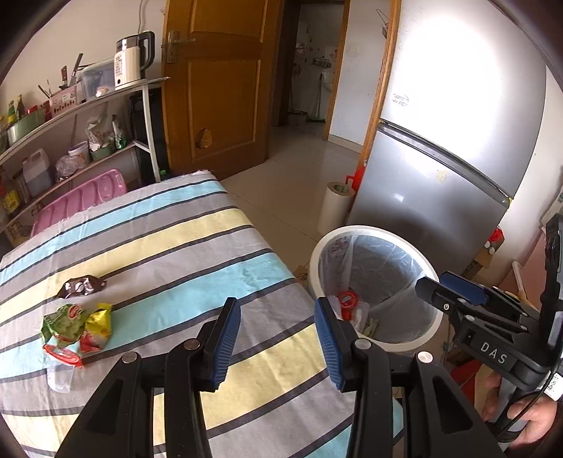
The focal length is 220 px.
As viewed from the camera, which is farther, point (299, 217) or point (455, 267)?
point (299, 217)

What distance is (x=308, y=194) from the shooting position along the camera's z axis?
136.6 centimetres

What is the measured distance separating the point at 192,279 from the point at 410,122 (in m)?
0.646

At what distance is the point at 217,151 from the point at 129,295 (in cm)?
122.5

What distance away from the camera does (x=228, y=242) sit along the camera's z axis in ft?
0.884

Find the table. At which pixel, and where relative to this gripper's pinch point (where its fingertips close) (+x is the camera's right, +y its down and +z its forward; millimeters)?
(169, 247), offset (-141, -34, 124)

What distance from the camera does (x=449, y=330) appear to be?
70.9cm

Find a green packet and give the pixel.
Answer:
(63, 322)

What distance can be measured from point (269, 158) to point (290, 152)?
27.0 centimetres

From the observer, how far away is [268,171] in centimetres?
153.5

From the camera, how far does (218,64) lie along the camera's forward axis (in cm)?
83.2

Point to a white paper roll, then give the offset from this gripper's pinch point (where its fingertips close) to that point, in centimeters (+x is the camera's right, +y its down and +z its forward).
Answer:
[333, 206], offset (24.3, -21.4, 81.3)

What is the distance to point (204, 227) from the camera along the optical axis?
0.286 meters

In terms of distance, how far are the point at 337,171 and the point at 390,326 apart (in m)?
1.575

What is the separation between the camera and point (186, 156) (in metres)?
1.067

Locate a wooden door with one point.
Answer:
(225, 88)

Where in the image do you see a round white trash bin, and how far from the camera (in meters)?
[433, 317], 0.266 meters

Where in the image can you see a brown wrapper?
(81, 286)

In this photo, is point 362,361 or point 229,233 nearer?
point 362,361

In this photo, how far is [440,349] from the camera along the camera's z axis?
2.128 ft

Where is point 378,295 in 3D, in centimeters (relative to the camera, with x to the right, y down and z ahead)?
(22.7, 11.1, 45.0)

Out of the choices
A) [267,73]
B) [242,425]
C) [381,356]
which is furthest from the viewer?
[267,73]

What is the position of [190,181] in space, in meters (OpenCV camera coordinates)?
(-0.167, -0.123, 0.372)
